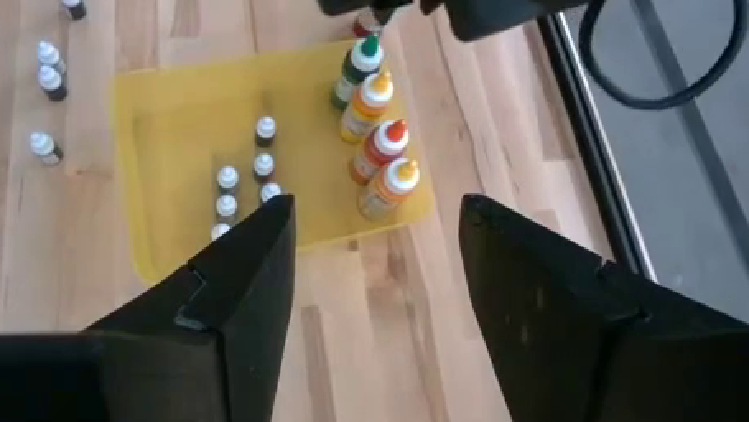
- Relative to my fingertips, how far to the side is the small white-capped bottle near x=46, y=149? [inches] Answer in a sentence.
- It comes to 10.4 inches to the left.
- Compute the distance along the gripper's forward axis from the finger tips to the small white-capped bottle near x=46, y=149. [inches] Tell me briefly.
- Around 13.1 inches forward.
